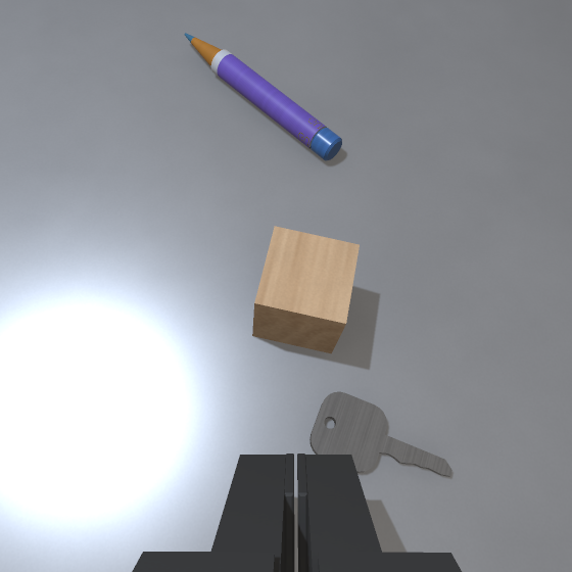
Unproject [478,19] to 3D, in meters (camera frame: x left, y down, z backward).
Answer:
(-0.102, -0.141, -0.279)

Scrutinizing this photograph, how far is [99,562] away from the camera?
0.513 feet

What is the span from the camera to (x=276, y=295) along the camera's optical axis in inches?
6.56

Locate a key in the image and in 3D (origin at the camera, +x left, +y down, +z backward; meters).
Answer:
[365,436], at (-0.026, 0.050, -0.176)

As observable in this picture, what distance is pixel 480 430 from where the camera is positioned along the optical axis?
183mm

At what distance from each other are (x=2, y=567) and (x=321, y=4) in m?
0.278

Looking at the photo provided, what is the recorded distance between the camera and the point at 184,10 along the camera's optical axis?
0.264m

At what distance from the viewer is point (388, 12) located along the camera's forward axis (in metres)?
0.275

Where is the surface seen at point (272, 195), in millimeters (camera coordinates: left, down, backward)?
(6, -38, -219)

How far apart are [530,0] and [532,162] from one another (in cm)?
11.6

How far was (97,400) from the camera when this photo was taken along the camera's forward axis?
177 millimetres

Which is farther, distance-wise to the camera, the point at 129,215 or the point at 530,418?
the point at 129,215

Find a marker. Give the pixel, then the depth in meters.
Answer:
[270,100], 0.228 meters

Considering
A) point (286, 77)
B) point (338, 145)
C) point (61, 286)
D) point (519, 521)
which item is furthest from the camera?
point (286, 77)

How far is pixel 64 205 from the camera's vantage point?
0.209m

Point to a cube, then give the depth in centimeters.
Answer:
[304, 290], 16.8 centimeters

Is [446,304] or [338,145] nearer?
[446,304]

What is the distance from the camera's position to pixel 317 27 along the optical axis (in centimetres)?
26.6

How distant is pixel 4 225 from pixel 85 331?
0.057 m

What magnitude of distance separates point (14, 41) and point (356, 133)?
0.542 ft
